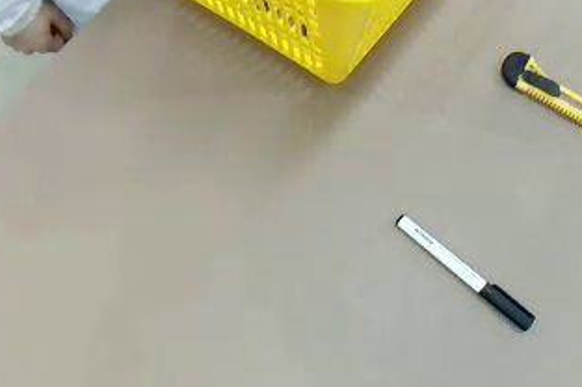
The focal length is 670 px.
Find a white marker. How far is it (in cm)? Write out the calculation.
Location: (437, 252)
Endpoints: (400, 216), (531, 326)
Apparent span = sqrt((531 - 400)^2 + (326 - 216)^2) = 171 px
Real span ≈ 13.7 cm
Depth = focal length * real span / apparent span = 670 * 13.7 / 171 = 53.7 cm
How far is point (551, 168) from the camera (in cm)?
56.1
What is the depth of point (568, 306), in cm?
53.2
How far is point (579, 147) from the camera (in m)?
0.568
